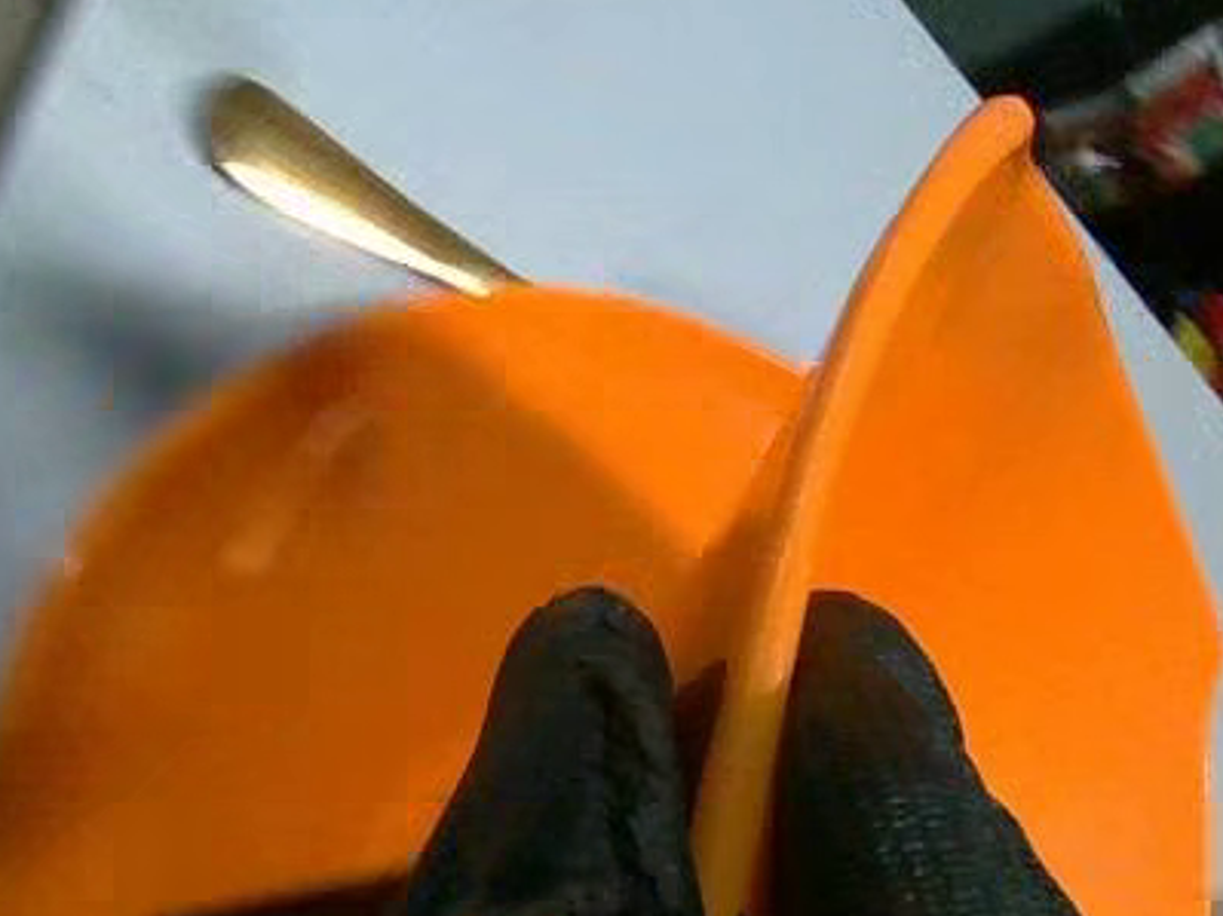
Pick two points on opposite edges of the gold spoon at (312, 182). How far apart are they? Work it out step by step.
Physical span ≈ 5.1 cm
Opposite edges: (209, 105), (457, 290)
Apparent span = √((457 - 209)² + (290 - 105)²) = 309 px
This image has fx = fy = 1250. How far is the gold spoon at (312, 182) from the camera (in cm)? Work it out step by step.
Depth = focal length × physical span / apparent span = 1250 × 5.1 / 309 = 20.6 cm
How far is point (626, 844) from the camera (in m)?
0.063
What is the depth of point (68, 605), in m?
0.158
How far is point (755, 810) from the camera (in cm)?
7.2
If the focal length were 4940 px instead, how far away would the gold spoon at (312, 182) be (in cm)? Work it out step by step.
Depth = focal length × physical span / apparent span = 4940 × 5.1 / 309 = 81.5 cm
